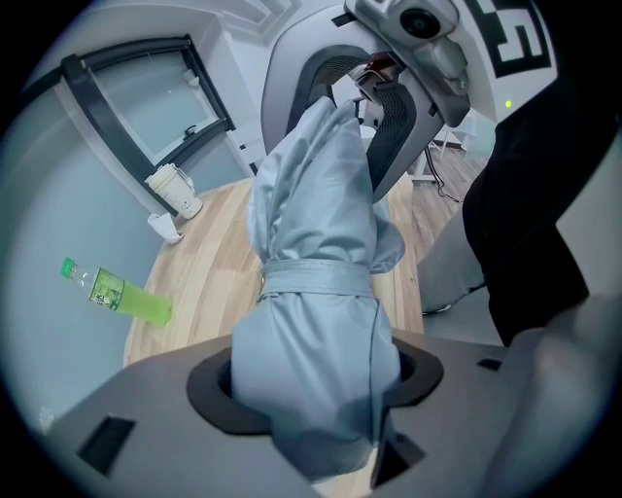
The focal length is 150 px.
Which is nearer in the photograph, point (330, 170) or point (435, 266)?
point (330, 170)

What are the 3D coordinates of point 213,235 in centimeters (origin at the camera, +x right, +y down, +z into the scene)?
(-24.7, -3.9, 31.1)

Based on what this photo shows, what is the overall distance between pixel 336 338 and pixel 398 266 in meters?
0.170

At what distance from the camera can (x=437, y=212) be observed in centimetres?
102.8

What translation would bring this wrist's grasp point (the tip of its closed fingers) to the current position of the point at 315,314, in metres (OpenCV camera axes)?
(-0.008, -0.024, -0.044)

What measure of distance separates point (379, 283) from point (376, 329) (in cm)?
13.1

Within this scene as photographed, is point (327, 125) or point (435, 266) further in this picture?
point (435, 266)

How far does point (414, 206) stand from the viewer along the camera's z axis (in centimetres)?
110.5

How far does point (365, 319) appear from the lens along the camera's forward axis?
0.069 m

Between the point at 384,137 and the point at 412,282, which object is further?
the point at 412,282

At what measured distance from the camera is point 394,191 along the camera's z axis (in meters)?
0.265

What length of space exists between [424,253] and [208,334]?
1.175 m

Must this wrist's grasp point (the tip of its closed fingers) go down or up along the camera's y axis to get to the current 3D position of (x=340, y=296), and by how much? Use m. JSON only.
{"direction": "up", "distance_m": 0.031}

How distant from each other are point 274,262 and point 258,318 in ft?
0.105

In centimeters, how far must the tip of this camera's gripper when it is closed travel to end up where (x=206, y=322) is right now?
22.7

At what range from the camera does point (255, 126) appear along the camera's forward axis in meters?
0.648

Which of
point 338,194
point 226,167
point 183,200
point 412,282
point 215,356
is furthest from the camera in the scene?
point 226,167

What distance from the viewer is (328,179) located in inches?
3.26

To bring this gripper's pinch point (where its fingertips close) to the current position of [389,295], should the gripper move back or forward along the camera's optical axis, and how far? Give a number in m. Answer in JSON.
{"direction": "forward", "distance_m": 0.066}

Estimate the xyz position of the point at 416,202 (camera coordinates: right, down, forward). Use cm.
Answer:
(88.6, -43.7, 112.1)

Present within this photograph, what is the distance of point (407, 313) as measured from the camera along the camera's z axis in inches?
6.23

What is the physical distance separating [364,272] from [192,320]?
12.09 inches

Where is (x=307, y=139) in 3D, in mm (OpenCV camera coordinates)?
(-6, -75, 84)

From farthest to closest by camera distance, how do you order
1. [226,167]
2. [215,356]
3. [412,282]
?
[226,167], [412,282], [215,356]

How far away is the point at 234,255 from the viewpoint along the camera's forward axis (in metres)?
0.263

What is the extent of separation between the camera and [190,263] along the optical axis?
28.6 cm

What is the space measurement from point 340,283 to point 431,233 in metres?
1.247
